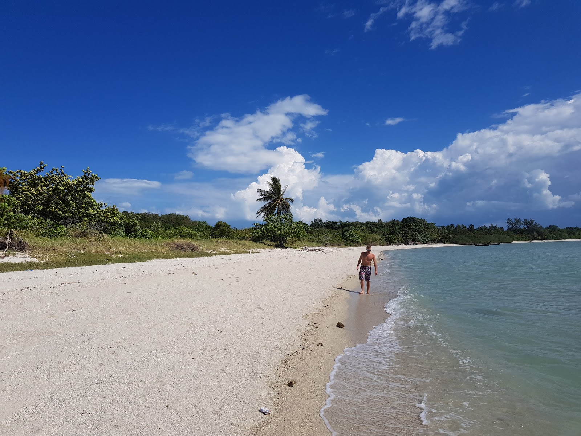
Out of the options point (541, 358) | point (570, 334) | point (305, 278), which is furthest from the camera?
point (305, 278)

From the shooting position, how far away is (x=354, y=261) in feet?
88.2

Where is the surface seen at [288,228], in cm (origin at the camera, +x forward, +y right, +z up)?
(3762, -20, -129)

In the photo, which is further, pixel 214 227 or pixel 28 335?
pixel 214 227

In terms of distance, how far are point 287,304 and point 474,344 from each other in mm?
4503

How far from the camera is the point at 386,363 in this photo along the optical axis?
530 centimetres

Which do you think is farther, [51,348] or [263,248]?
[263,248]

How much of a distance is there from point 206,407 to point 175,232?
30613mm

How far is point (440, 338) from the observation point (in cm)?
659

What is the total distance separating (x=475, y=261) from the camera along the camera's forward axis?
3030 centimetres

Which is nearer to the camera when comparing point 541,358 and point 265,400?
point 265,400

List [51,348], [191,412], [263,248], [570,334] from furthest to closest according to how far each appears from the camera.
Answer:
[263,248] > [570,334] > [51,348] > [191,412]

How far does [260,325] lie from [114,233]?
76.0ft

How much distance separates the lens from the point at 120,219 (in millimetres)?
26484

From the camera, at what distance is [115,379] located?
3.75 metres

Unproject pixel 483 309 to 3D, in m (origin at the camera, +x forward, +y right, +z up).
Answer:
(9.32, 5.78, -2.74)

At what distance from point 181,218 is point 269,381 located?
5483cm

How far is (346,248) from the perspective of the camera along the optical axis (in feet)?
165

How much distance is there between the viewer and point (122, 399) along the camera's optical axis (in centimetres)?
336

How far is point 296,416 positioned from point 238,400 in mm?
684

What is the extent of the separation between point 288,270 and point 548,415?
41.2ft

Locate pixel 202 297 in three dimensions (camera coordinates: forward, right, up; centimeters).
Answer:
(831, -236, -212)

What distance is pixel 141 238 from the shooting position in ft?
87.0
